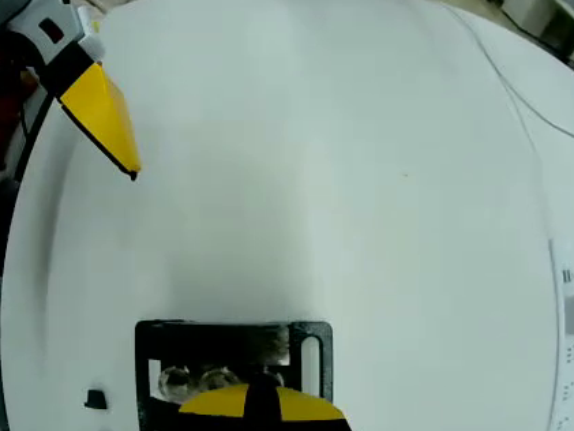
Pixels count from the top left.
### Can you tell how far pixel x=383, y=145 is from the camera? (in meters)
Looks like 0.234 meters.

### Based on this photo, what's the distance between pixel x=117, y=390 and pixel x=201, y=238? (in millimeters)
They're about 135 millimeters apart.

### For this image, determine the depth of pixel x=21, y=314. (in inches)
The camera is 6.7 inches from pixel x=21, y=314.

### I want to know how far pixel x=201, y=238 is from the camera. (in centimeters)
20.2 centimeters, roughly.

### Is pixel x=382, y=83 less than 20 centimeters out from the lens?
no

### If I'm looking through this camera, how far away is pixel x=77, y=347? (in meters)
It's about 0.166 meters away.

